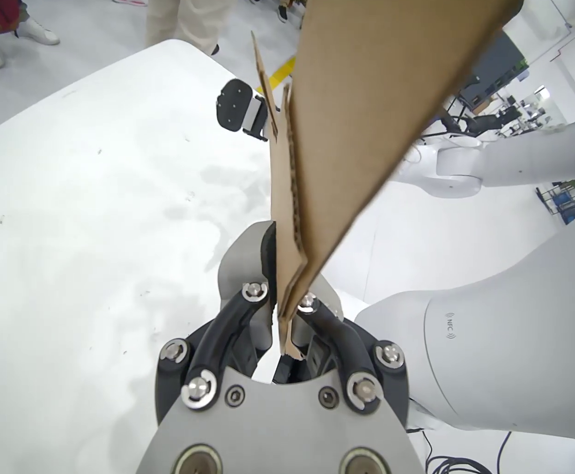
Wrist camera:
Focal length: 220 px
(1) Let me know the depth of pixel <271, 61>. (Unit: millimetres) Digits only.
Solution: 2070
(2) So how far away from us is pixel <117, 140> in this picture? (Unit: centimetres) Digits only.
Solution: 38.6
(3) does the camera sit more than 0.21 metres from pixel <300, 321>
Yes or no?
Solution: no
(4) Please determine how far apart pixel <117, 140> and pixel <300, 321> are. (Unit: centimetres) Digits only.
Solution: 48.6
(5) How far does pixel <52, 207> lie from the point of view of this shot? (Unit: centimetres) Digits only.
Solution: 29.9
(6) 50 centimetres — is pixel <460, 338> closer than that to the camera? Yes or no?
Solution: yes
